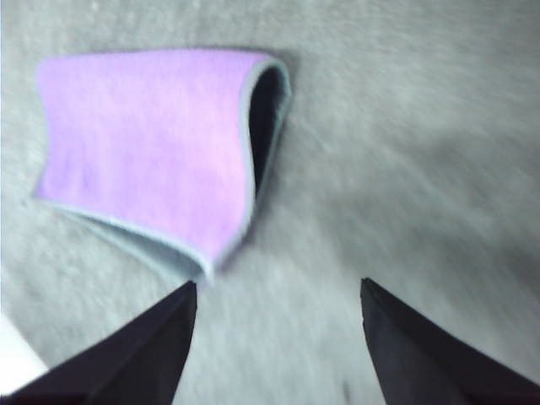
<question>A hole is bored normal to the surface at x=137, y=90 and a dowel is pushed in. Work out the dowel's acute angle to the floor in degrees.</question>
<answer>72</answer>
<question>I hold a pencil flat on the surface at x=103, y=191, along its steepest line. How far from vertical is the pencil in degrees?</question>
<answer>84</answer>
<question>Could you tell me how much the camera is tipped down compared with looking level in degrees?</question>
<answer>52</answer>
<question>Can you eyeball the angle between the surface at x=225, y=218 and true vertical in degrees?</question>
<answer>72</answer>
